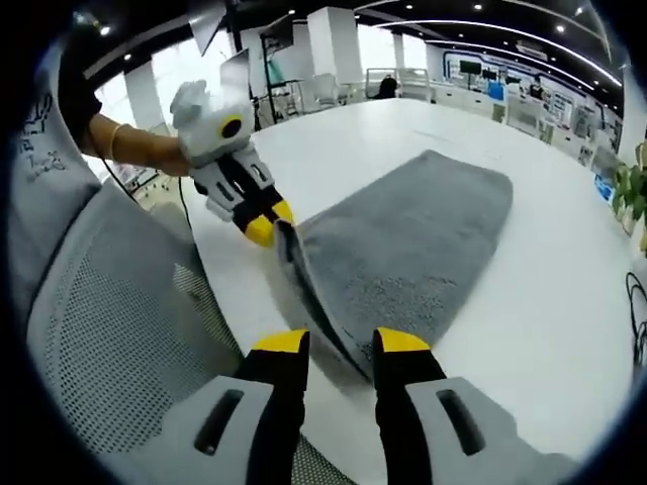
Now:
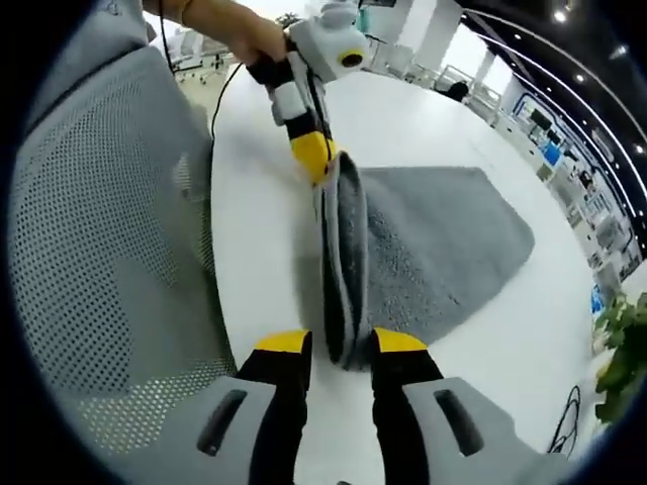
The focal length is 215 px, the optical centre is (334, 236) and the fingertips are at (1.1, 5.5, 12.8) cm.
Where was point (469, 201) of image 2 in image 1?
[431, 184]
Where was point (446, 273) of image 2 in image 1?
[432, 263]
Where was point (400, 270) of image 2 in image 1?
[386, 284]
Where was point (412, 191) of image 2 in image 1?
[372, 207]
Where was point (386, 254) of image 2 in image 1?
[368, 276]
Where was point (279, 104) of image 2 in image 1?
[219, 206]
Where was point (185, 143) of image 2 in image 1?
[172, 255]
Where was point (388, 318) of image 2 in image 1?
[393, 325]
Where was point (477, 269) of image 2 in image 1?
[462, 241]
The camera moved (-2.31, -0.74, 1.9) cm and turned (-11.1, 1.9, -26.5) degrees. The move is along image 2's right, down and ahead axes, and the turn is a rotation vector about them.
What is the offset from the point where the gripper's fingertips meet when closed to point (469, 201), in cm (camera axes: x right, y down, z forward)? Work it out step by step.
In image 1: (431, 184)
Lens distortion: too large to triangulate
Depth ~ 25.9 cm
Right of the camera ~ 19.1 cm
Down from the camera ~ -4.9 cm
Offset = (right, down, depth) - fingertips = (19.1, -4.9, 25.9) - (1.1, 5.5, 12.8) = (18.0, -10.4, 13.1) cm
Between the fingers? no
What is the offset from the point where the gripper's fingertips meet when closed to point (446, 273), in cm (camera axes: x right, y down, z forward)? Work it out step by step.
In image 1: (432, 263)
Lens distortion: too large to triangulate
Depth ~ 17.9 cm
Right of the camera ~ 10.4 cm
Down from the camera ~ 3.5 cm
Offset = (right, down, depth) - fingertips = (10.4, 3.5, 17.9) - (1.1, 5.5, 12.8) = (9.3, -2.0, 5.1) cm
Between the fingers? no
